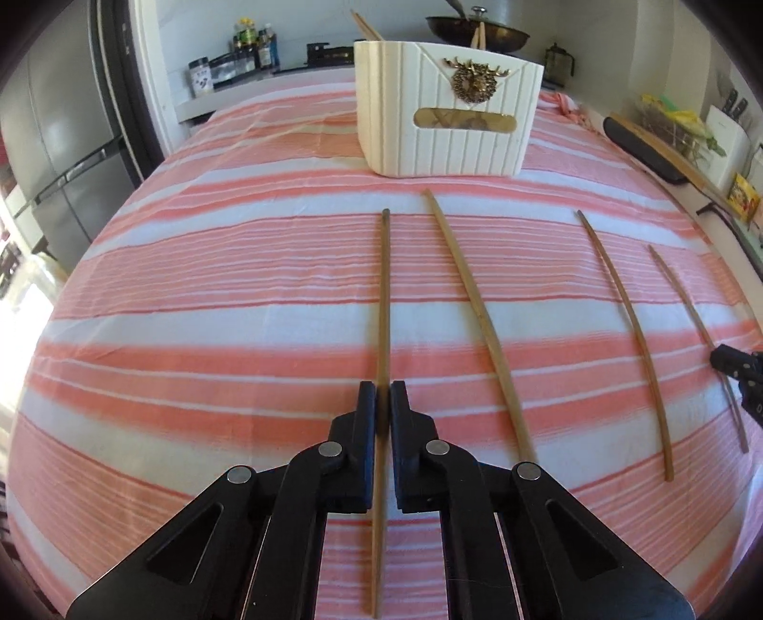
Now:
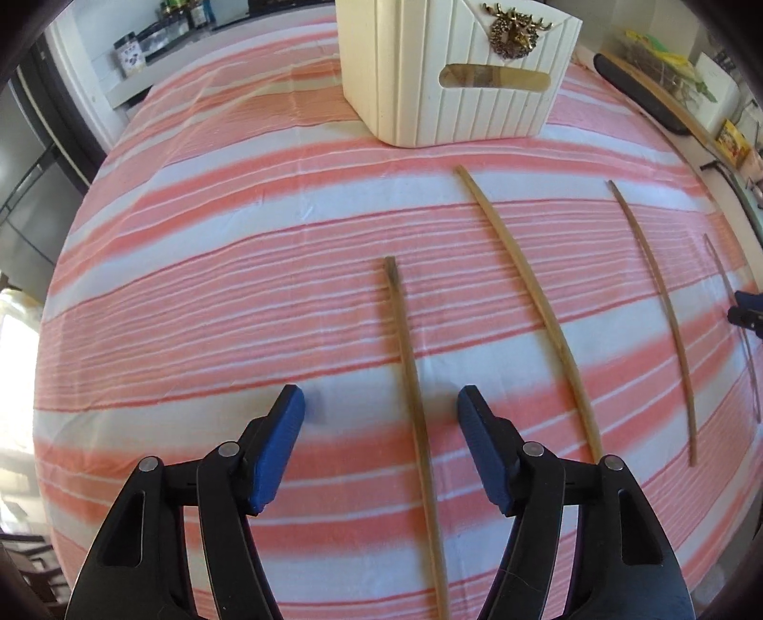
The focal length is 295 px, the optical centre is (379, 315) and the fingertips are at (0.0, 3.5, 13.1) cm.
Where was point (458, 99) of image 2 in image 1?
[431, 138]
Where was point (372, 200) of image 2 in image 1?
[349, 206]
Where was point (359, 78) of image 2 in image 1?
[364, 124]
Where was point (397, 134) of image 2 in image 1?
[383, 166]
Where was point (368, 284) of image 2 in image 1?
[327, 254]
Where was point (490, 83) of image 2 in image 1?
[462, 125]
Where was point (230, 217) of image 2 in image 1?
[247, 207]
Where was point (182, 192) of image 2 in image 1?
[219, 189]
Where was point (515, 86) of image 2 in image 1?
[484, 128]
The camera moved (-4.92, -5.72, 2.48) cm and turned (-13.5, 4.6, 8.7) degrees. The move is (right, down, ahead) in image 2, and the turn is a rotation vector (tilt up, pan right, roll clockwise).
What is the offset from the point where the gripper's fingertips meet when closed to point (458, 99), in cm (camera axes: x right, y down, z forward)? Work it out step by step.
Same point in image 1: (431, 138)
Lens distortion: too large to triangulate
Estimated depth: about 14.7 cm
Right of the camera: about 5.1 cm
Down from the camera: about -13.8 cm
Offset = (right, down, depth) - fingertips = (5.1, -13.8, 14.7) - (0.0, 3.5, 13.1) = (5.1, -17.3, 1.6) cm
Is that point where the fingertips would close? no
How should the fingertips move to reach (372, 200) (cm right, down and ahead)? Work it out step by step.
Same point in image 1: (349, 206)
Lens distortion: small
Corrected for the turn = (349, 206) rotated by (13.5, -4.6, -8.7) degrees = (295, 124)
Shift in x = 295 - 372 = -77 px
Pixels from centre = 295 - 379 = -84 px
Depth = (focal length * move right - pixels from centre * move ahead) / shift = (295 * (-4.92) - (-84) * 2.48) / (-77) = (-1451.4 - (-208.32)) / (-77) = -1243.08 / (-77) = 16.1 cm
Right of the camera: about -0.4 cm
Down from the camera: about -6.6 cm
Offset = (right, down, depth) - fingertips = (-0.4, -6.6, 16.1) - (0.0, 3.5, 13.1) = (-0.4, -10.1, 3.0) cm
Is that point where the fingertips would close? no
